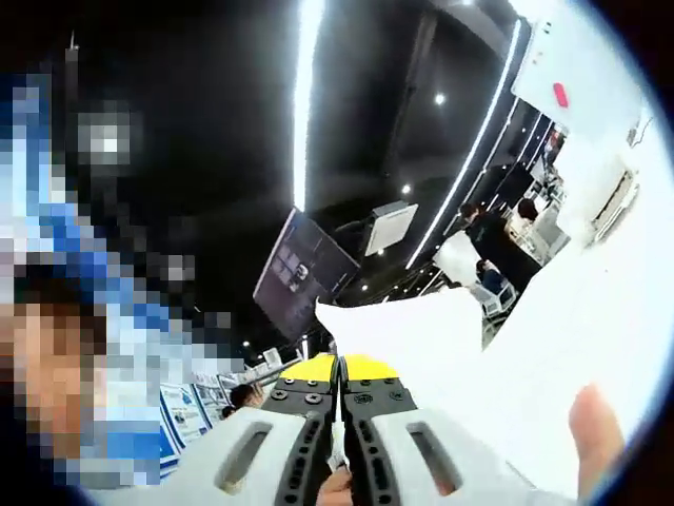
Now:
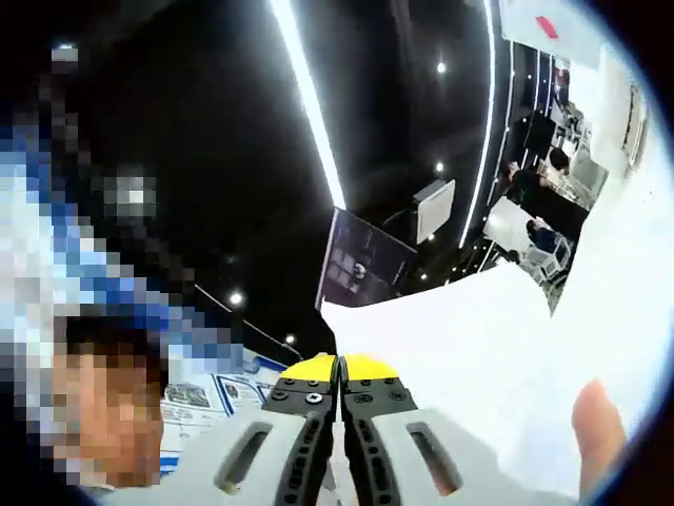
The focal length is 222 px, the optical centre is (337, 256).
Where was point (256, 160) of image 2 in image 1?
[232, 137]
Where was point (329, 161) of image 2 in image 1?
[301, 157]
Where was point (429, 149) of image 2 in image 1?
[401, 170]
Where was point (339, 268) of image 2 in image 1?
[283, 265]
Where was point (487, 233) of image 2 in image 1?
[436, 261]
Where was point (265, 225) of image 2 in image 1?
[223, 203]
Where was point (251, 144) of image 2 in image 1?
[232, 120]
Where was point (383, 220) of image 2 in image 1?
[337, 227]
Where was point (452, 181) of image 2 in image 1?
[414, 205]
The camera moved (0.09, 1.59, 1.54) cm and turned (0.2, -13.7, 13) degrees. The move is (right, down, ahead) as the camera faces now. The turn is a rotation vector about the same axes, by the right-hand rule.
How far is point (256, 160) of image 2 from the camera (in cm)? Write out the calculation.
In image 1: (232, 137)
Lens distortion: too large to triangulate
Depth ≈ 184.1 cm
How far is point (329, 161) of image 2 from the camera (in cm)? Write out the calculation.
In image 1: (301, 157)
Lens distortion: too large to triangulate
Depth ≈ 180.5 cm
